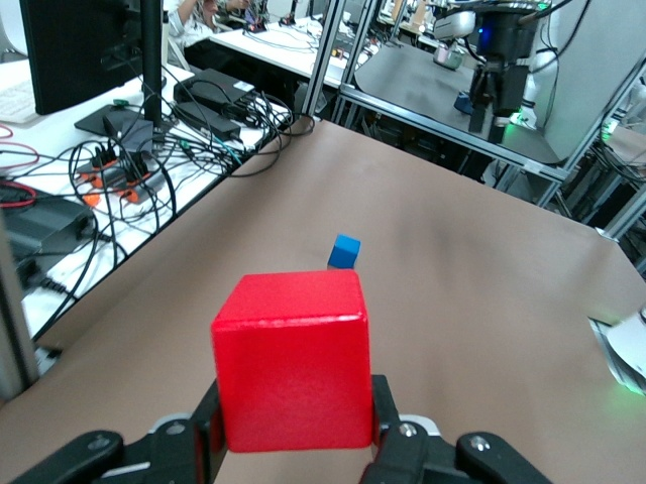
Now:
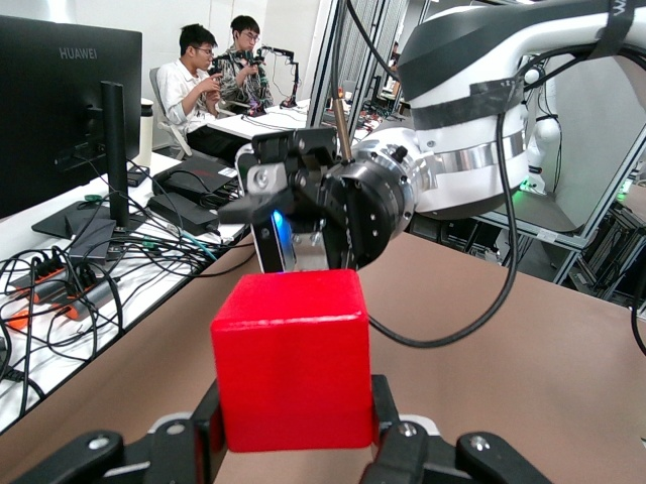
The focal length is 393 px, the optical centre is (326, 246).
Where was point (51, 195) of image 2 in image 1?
[94, 94]
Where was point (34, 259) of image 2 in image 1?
[96, 148]
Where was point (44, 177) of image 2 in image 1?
[92, 75]
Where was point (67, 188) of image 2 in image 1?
[106, 88]
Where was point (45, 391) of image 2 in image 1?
[128, 253]
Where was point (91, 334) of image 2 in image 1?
[152, 214]
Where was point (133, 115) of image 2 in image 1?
[160, 20]
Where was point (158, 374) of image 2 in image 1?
[214, 246]
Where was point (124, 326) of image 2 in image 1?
[177, 210]
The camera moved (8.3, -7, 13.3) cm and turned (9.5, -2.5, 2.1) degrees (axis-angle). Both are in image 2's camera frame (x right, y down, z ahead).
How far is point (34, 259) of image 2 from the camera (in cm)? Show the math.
Match in image 1: (96, 148)
Lens distortion: small
With the camera's turn undone = (96, 148) rotated by (-9.5, 2.5, -2.1) degrees = (122, 224)
Disparity in x = 122 - 34 = 88 px
Pixels from centre = 122 - 326 = -204 px
Depth = (focal length * move right - pixels from centre * move ahead) / disparity = (393 * 8.3 - (-204) * 13.3) / 88 = (3261.9 - (-2713.2)) / 88 = 5975.1 / 88 = 67.9 cm
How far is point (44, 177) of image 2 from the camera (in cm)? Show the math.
Match in image 1: (92, 75)
Lens distortion: small
With the camera's turn undone = (92, 75) rotated by (-9.5, 2.5, -2.1) degrees = (122, 158)
Disparity in x = 122 - 44 = 78 px
Pixels from centre = 122 - 326 = -204 px
Depth = (focal length * move right - pixels from centre * move ahead) / disparity = (393 * 8.3 - (-204) * 13.3) / 78 = (3261.9 - (-2713.2)) / 78 = 5975.1 / 78 = 76.6 cm
